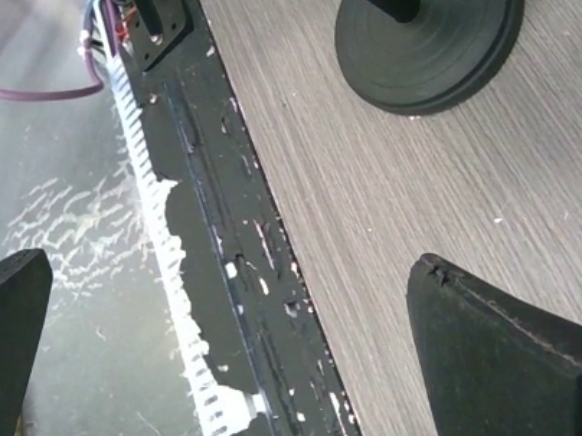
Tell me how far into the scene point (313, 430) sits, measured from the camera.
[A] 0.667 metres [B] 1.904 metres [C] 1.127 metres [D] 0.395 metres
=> D
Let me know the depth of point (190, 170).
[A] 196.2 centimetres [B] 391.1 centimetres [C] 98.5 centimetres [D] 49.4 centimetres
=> D
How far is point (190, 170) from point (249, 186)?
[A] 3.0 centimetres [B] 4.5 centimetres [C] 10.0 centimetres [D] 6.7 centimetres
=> D
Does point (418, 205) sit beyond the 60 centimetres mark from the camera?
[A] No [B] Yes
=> A
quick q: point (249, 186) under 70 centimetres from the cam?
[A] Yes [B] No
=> A
